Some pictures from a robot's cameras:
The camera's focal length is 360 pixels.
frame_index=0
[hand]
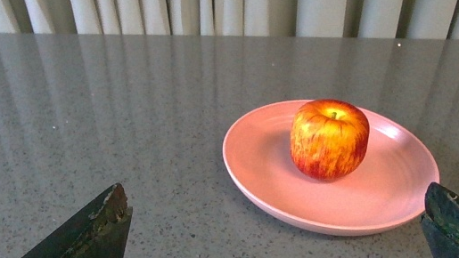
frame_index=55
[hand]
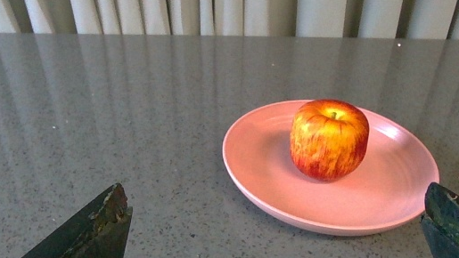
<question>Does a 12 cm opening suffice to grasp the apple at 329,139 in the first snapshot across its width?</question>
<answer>yep</answer>
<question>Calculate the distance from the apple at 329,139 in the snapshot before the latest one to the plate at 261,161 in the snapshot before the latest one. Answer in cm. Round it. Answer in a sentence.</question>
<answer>Between the apple at 329,139 in the snapshot before the latest one and the plate at 261,161 in the snapshot before the latest one, the distance is 8 cm.</answer>
